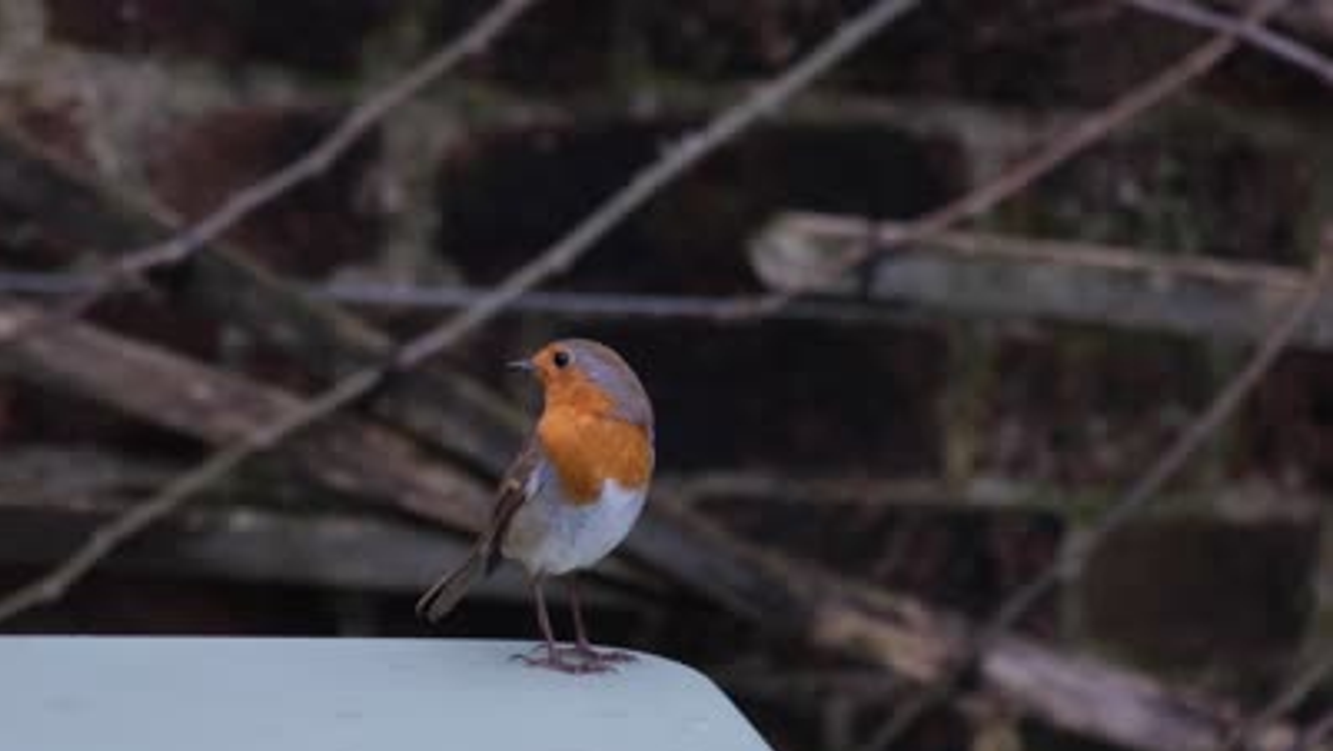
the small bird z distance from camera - 3.5 feet
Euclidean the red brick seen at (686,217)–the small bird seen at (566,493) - 1.6 feet
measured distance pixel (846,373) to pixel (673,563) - 0.5 feet
